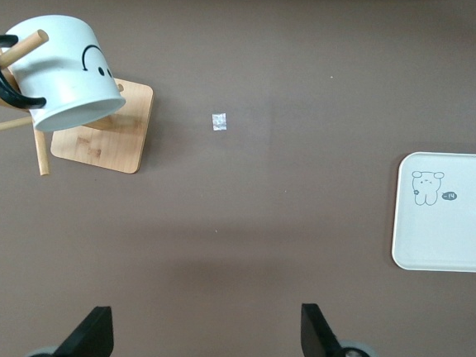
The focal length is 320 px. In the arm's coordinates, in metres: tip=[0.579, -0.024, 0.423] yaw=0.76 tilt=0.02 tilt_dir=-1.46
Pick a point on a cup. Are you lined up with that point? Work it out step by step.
Cup: pixel (62, 72)
Where the gripper would land: (226, 200)
Error right in the image ≈ -0.141 m
Error up in the image ≈ 0.161 m
Image right, in the arm's axes = (cos(yaw), sin(yaw)) = (cos(0.76), sin(0.76)) = (0.725, 0.689)
Image up, in the arm's axes = (-sin(yaw), cos(yaw)) = (-0.689, 0.725)
Move = error right × image right + error up × image up = -0.141 × (0.725, 0.689) + 0.161 × (-0.689, 0.725) = (-0.213, 0.020) m
New position = tip + move = (0.579, -0.024) + (-0.213, 0.020) = (0.366, -0.004) m
Distance to move = √((-0.213)² + 0.020²) = 0.214 m
Lined up (within 0.02 m)? 0.214 ≥ 0.02, so no
